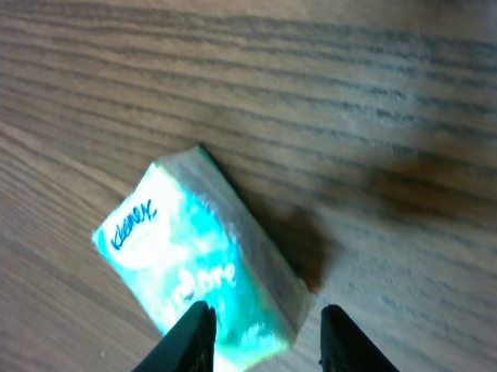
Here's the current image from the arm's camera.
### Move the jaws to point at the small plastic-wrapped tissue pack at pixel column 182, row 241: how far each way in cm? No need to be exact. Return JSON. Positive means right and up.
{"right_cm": -3, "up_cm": 1}

